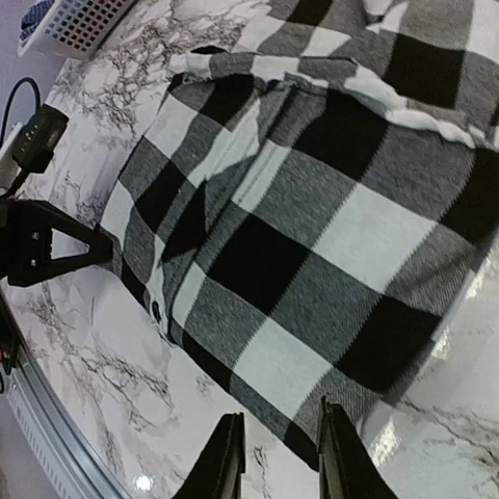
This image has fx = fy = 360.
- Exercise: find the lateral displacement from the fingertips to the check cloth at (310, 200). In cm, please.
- right by 1.9cm
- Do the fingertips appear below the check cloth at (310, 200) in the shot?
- yes
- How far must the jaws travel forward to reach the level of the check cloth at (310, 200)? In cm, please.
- 9.5cm
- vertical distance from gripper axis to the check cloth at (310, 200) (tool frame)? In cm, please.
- up by 3.5cm
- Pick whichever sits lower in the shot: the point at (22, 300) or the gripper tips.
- the gripper tips
